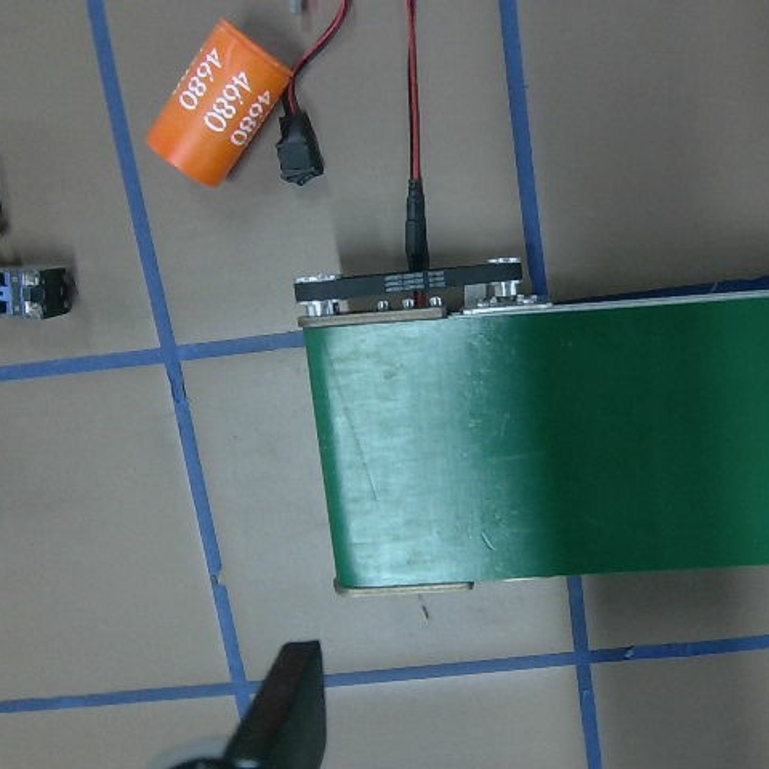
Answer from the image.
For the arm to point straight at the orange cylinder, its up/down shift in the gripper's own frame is 18.9 centimetres up.
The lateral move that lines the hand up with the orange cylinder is 15.5 centimetres left.
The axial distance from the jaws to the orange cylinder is 26.4 centimetres.
